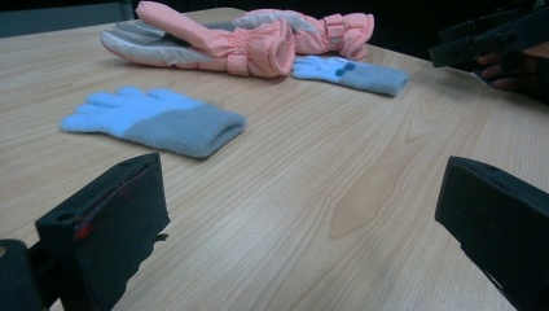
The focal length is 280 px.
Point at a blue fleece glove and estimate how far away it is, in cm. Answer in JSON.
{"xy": [360, 75], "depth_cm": 31.3}
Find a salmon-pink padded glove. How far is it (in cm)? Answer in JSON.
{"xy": [339, 34], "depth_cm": 36.8}
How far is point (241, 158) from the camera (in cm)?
20.2
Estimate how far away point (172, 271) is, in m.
0.132
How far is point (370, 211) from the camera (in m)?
0.171
